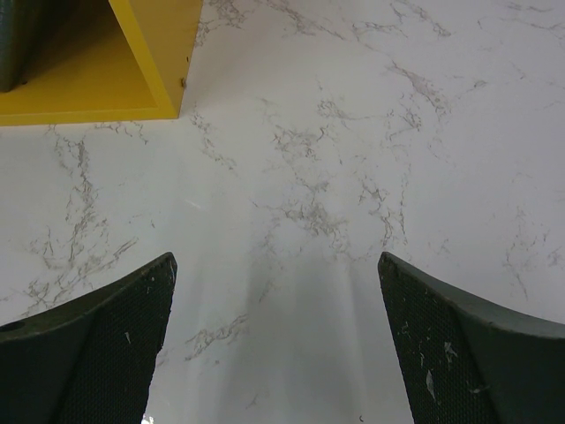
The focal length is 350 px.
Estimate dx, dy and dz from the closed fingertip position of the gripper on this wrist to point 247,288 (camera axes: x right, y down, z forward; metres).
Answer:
(-0.018, 0.025, 0.060)

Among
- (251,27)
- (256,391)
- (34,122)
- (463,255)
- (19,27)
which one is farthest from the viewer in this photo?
(251,27)

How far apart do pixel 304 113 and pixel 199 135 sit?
0.280 ft

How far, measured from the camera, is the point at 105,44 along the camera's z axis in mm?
320

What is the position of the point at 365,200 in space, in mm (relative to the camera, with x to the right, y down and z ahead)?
(58, -8, 236)

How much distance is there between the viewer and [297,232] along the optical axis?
0.23 m

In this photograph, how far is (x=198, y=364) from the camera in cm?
18.9

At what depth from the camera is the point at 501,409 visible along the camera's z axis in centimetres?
6.9

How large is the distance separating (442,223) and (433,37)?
19.9cm

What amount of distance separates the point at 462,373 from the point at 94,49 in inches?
14.66

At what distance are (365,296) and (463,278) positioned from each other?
0.06 meters

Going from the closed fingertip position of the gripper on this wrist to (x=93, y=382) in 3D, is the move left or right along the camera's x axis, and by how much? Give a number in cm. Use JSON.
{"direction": "left", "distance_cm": 4.4}

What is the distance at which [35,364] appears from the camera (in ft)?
0.21

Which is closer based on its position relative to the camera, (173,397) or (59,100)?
(173,397)

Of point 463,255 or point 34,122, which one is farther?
point 34,122

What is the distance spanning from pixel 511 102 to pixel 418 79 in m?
0.07

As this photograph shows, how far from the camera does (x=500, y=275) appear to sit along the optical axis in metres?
0.20

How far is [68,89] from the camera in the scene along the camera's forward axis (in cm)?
29.2

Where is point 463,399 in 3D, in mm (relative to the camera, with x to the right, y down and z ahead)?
(44, 45, 82)

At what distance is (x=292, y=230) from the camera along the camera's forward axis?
0.23 metres

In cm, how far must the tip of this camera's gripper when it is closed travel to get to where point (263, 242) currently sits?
7.6

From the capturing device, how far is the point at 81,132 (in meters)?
0.28

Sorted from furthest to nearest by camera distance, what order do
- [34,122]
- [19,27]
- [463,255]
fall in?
[34,122]
[19,27]
[463,255]

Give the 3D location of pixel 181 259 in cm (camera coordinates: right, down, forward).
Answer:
(-6.4, 3.0, 22.1)

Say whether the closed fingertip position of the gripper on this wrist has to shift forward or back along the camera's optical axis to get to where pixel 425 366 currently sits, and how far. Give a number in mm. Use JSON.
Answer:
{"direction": "back", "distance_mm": 47}

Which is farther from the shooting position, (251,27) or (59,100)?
(251,27)

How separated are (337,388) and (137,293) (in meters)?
0.12
